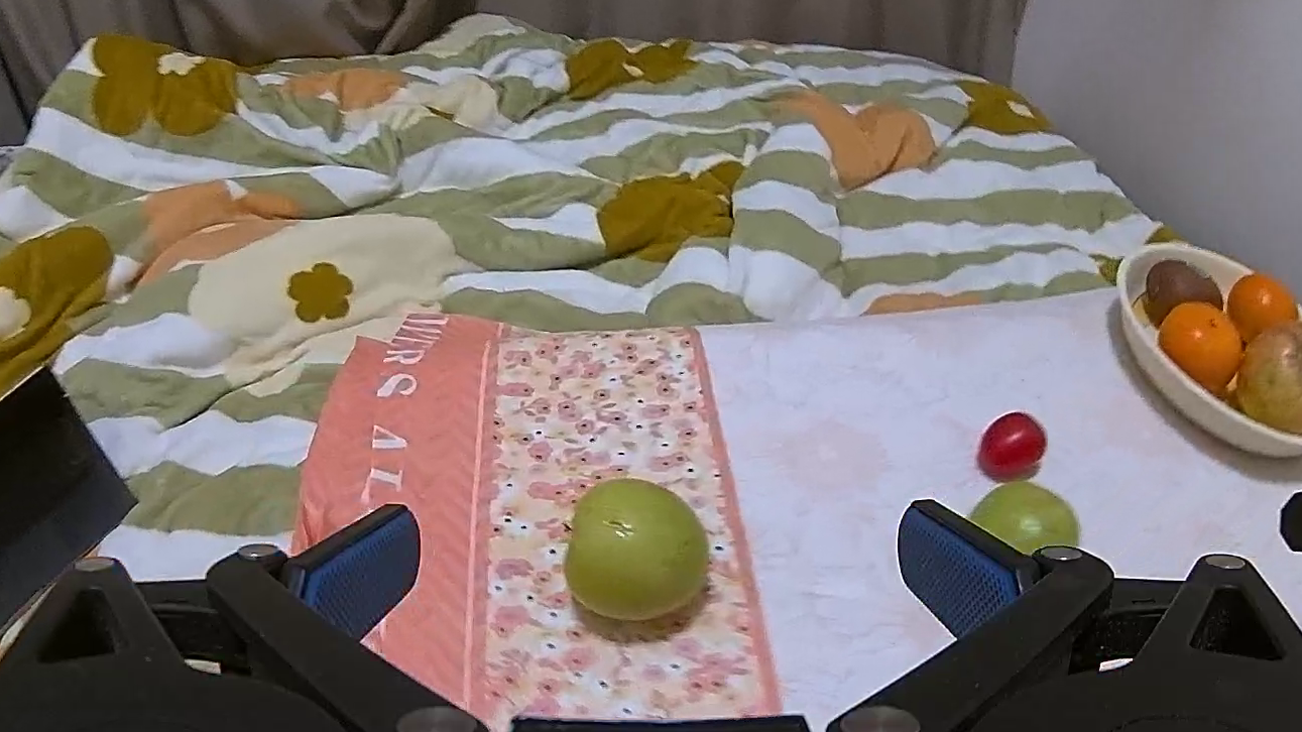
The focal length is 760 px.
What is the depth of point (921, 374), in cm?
39.7
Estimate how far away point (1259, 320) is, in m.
0.394
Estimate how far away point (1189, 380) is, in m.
0.346
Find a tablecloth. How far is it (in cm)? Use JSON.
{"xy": [812, 402], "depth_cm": 37.8}
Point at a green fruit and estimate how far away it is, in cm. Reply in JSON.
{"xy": [638, 546], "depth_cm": 26.1}
